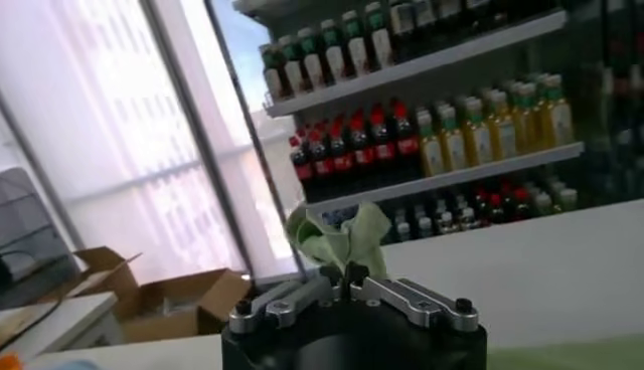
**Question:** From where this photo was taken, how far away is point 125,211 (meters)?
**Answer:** 2.24 m

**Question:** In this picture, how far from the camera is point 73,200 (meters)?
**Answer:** 2.29 m

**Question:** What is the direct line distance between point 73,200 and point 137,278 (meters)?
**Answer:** 0.70 m

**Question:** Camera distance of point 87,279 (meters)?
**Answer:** 2.20 m

